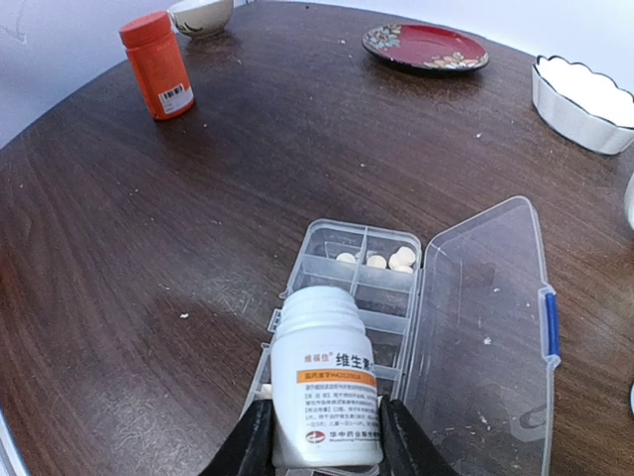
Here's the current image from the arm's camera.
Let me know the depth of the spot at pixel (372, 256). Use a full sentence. Relative to the camera, the spot at pixel (372, 256) sits at a depth of 19.1 cm.
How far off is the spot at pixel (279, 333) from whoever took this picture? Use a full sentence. The photo places the spot at pixel (279, 333) at a depth of 10.1 cm.
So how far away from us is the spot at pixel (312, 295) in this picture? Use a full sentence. In this image, the depth of the spot at pixel (312, 295) is roughly 10.4 cm.
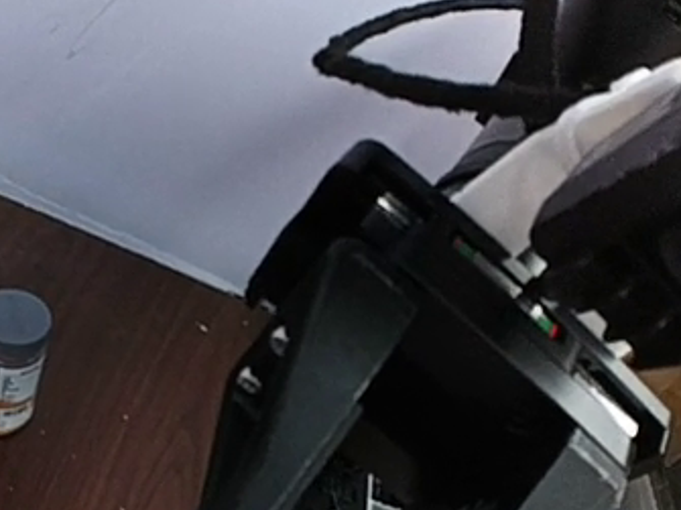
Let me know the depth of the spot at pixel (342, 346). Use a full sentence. Relative to the camera, the spot at pixel (342, 346) sits at a depth of 12.2 cm.
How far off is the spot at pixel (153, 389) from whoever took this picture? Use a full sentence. The photo places the spot at pixel (153, 389) at a depth of 56.8 cm.
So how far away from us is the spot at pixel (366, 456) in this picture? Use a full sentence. In this image, the depth of the spot at pixel (366, 456) is roughly 17.1 cm.
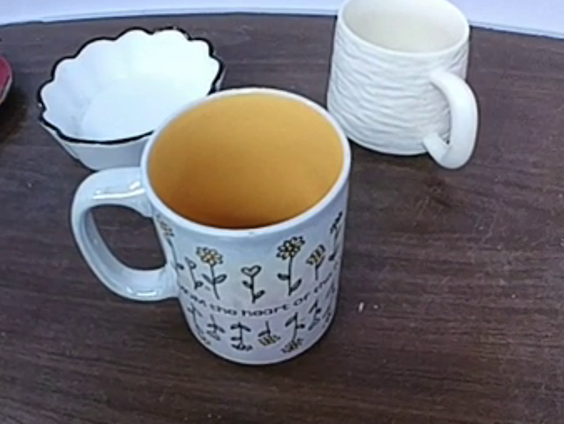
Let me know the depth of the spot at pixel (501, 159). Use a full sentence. Relative to the camera, the spot at pixel (501, 159) sits at a depth of 39.9 cm.
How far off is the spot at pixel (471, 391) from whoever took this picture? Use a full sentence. The photo places the spot at pixel (471, 391) at a depth of 28.7 cm.
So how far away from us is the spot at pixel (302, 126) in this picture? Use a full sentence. In this image, the depth of the spot at pixel (302, 126) is roughly 25.8 cm.
